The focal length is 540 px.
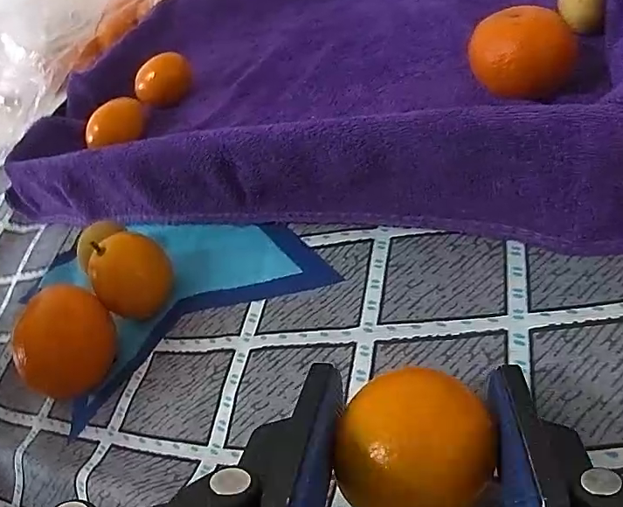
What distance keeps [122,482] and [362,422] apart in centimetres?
9.2

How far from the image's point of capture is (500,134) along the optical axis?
136 mm

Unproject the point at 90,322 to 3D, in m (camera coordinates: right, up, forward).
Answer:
(-0.077, -0.023, 0.174)

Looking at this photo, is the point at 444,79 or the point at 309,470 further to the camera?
the point at 444,79

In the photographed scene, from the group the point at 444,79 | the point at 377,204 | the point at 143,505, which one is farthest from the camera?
the point at 444,79

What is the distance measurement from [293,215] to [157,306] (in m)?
0.06

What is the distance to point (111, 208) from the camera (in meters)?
0.24

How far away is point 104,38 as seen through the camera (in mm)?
455

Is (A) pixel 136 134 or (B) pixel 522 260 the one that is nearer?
(B) pixel 522 260

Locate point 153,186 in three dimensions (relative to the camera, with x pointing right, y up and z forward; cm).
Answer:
(-6.7, 2.7, 21.8)

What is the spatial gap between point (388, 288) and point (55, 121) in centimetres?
25.4

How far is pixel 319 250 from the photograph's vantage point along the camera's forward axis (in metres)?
0.18

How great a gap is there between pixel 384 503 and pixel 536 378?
52mm

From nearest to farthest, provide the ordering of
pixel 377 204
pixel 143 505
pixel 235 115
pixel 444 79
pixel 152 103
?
pixel 143 505 < pixel 377 204 < pixel 444 79 < pixel 235 115 < pixel 152 103

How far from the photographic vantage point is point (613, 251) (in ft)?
0.44

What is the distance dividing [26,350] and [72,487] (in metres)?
0.05

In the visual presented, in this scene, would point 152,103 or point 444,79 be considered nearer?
point 444,79

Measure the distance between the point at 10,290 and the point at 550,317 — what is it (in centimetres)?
26.1

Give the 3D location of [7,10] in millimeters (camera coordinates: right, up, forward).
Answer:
(-429, 315, 594)

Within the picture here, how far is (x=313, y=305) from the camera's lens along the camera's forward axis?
0.17m

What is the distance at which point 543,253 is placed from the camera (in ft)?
0.47

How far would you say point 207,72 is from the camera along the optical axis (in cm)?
31.9

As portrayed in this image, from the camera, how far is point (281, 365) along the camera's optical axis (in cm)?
15.7
